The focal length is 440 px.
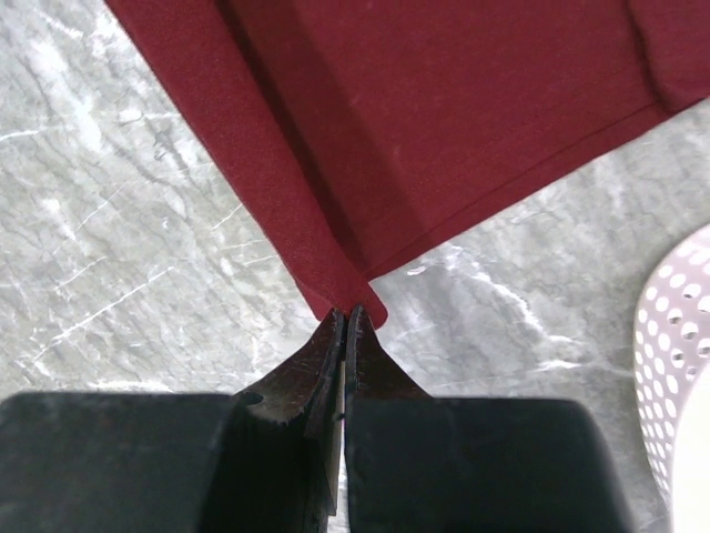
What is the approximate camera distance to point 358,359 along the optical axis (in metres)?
0.10

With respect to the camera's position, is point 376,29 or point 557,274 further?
point 557,274

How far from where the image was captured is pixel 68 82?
194 millimetres

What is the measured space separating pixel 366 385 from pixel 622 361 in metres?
0.20

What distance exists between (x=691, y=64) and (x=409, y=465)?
205mm

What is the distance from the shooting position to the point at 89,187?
0.690 feet

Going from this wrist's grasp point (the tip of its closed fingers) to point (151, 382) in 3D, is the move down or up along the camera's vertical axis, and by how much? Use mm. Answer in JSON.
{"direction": "down", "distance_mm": 50}

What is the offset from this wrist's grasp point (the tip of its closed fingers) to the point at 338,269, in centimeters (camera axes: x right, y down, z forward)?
(-0.6, -1.6, 4.4)

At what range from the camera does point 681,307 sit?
0.549 feet

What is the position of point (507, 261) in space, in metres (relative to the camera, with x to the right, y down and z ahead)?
(0.070, -0.001, 0.211)

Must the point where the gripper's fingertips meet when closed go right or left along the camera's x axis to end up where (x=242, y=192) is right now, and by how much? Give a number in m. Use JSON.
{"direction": "left", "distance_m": 0.048}

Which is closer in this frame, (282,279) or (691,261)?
(691,261)

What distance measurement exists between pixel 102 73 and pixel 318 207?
0.367ft

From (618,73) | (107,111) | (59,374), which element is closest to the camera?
(618,73)

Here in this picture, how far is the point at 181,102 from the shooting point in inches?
7.08

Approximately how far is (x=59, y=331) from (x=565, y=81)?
284mm

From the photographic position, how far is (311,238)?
0.19 meters

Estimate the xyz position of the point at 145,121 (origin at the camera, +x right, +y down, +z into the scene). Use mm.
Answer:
(-99, -65, 198)

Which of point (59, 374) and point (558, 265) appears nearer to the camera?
point (558, 265)

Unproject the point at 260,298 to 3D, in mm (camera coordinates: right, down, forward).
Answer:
(-54, 17, 226)

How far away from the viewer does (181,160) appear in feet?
0.67

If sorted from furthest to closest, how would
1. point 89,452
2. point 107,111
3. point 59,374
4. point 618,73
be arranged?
point 59,374 → point 107,111 → point 618,73 → point 89,452

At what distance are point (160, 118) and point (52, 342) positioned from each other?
14.7cm

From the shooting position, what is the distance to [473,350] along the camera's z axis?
23.0 cm

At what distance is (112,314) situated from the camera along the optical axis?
23.5 cm

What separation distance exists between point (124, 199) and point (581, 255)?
0.731 feet

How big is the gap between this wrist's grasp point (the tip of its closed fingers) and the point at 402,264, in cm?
7.0
